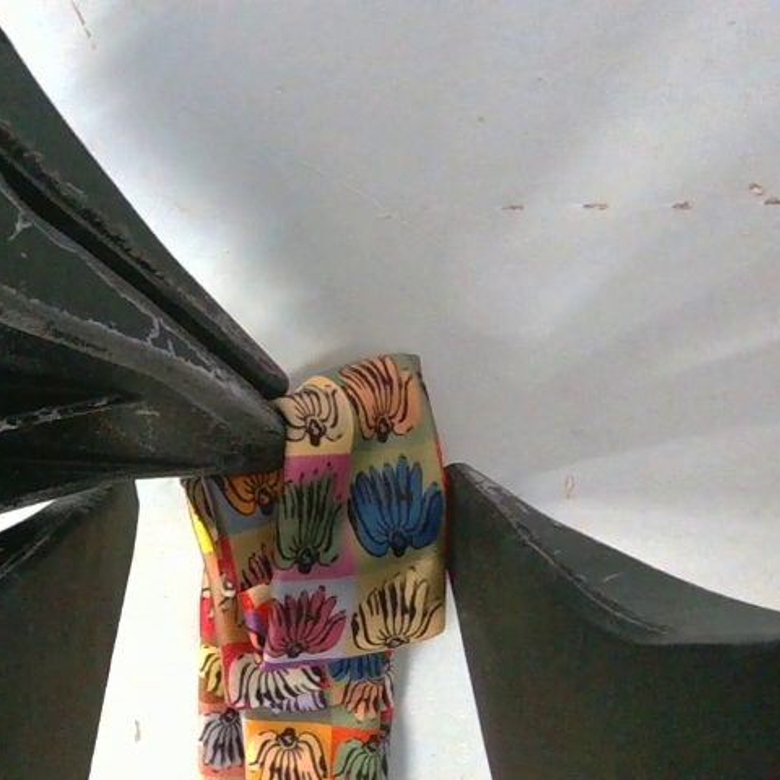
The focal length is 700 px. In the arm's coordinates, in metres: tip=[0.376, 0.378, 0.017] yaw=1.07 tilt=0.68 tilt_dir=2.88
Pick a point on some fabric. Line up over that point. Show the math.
Fabric: pixel (322, 532)
Going straight down, the gripper lands at: (283, 475)
Gap right in the picture ≈ 0.012 m
Gap up in the picture ≈ -0.001 m
Picture right, in the arm's axes = (cos(yaw), sin(yaw)) = (cos(1.07), sin(1.07)) = (0.480, 0.877)
Picture up, in the arm's axes = (-sin(yaw), cos(yaw)) = (-0.877, 0.480)
Move = gap right × picture right + gap up × picture up = 0.012 × (0.480, 0.877) + (-0.001) × (-0.877, 0.480) = (0.007, 0.010) m
New position = tip + move = (0.376, 0.378) + (0.007, 0.010) = (0.383, 0.388) m
Length of the move = √(0.007² + 0.010²) = 0.012 m
Lined up to begin with (within 0.02 m)? 0.012 < 0.02, so yes
